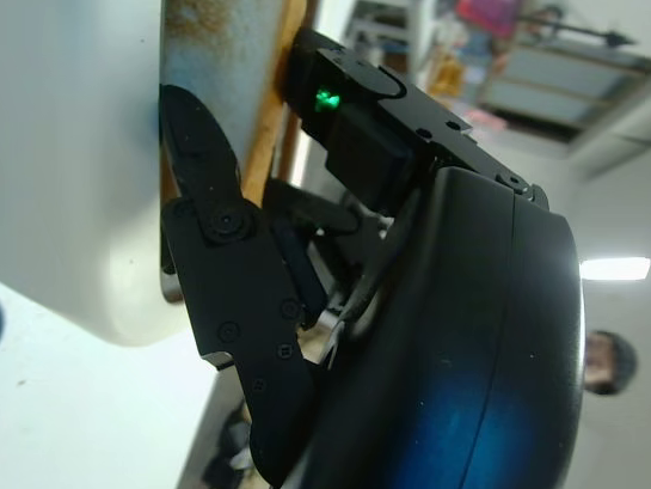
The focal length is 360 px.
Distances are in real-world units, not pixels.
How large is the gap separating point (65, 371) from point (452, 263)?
349 millimetres

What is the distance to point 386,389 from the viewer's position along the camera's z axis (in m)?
0.055

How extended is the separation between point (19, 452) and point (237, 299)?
34.9 centimetres

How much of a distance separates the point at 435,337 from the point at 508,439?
1.8 cm

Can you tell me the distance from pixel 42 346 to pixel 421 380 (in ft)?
1.029

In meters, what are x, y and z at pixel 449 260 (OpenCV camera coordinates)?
(0.022, 0.003, 0.064)

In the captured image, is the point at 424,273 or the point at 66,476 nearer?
the point at 424,273

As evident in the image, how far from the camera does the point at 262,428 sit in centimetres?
6.6

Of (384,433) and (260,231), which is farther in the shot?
(260,231)

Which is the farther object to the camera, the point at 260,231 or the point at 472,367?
the point at 260,231

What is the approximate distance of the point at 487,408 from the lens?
0.176ft

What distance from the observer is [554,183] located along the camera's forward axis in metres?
4.259

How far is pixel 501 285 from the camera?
0.063 m

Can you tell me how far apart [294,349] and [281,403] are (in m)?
0.010

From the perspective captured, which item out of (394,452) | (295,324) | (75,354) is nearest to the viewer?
(394,452)

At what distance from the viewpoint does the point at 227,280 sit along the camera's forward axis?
0.249ft

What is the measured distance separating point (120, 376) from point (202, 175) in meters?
0.376

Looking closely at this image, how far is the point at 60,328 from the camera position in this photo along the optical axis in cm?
27.6

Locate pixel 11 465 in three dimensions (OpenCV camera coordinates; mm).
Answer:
(-253, 178, 281)

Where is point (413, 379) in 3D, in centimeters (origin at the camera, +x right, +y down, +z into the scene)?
(1.4, 2.1, 5.5)

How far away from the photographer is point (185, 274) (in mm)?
77

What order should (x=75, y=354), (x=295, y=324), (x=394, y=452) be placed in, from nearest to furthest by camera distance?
(x=394, y=452)
(x=295, y=324)
(x=75, y=354)

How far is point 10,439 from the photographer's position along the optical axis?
0.270m
